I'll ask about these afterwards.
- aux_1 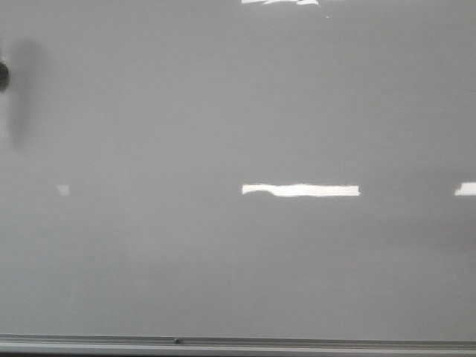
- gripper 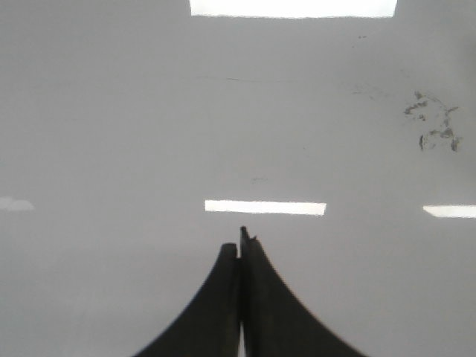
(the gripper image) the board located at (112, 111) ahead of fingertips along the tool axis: 25.4 cm
